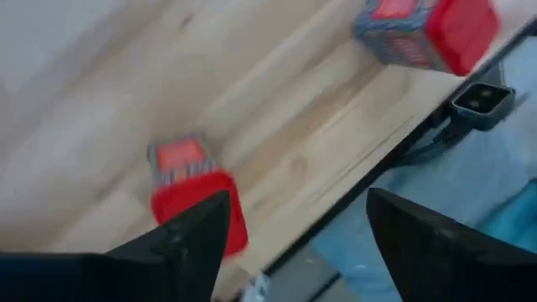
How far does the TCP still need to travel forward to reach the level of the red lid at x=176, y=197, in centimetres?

3.6 cm.

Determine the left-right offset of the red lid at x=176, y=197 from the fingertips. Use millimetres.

Left 62 mm.

